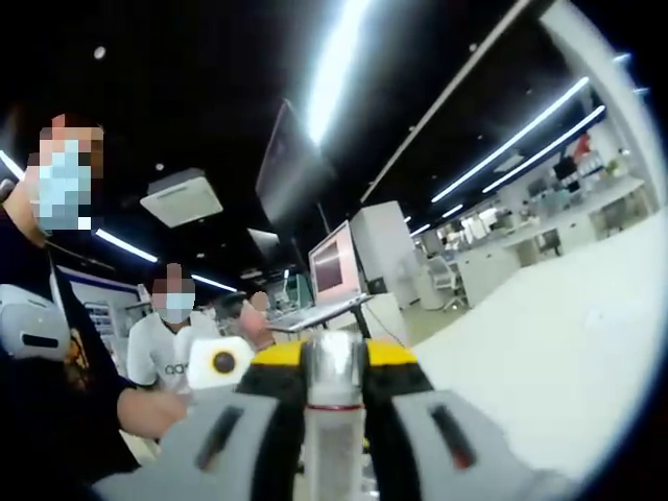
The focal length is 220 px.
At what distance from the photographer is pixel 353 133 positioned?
101.56 inches

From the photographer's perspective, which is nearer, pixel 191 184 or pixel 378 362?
pixel 378 362

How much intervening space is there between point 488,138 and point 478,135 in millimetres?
374

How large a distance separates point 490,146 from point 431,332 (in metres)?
3.791

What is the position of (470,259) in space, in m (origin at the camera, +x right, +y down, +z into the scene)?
(1.783, 0.157, 2.447)

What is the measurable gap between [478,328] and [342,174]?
11.138ft

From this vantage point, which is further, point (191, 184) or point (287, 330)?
point (191, 184)

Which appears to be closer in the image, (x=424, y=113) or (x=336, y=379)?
(x=336, y=379)

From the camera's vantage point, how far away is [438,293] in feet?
10.425

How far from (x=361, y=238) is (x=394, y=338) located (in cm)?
314.1

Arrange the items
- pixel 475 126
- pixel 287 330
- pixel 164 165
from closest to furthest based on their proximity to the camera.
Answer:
pixel 287 330, pixel 164 165, pixel 475 126

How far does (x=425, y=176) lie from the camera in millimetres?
4162

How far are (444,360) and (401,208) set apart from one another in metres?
5.354

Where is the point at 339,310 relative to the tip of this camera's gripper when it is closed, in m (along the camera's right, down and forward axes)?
(0.008, 0.123, 0.472)

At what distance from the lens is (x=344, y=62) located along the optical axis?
53.75 inches

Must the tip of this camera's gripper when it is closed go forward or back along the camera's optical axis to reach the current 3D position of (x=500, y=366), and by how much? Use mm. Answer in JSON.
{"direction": "forward", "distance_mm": 118}

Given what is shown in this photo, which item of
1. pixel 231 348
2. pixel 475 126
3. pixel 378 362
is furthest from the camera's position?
pixel 475 126

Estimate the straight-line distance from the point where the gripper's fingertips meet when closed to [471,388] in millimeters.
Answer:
287

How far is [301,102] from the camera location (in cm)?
175.2

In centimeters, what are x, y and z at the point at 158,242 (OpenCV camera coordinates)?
(-323.6, -8.6, 312.1)

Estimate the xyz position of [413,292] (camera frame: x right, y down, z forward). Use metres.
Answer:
(1.628, 0.914, 4.137)

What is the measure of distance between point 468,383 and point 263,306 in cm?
232.5

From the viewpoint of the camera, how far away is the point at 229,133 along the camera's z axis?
1.812 m

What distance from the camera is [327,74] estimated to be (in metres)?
1.455

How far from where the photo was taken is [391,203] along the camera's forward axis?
15.887 feet

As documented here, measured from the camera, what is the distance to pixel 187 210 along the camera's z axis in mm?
2437

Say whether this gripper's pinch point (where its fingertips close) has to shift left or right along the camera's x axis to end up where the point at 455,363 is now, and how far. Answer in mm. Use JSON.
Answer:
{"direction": "right", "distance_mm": 234}
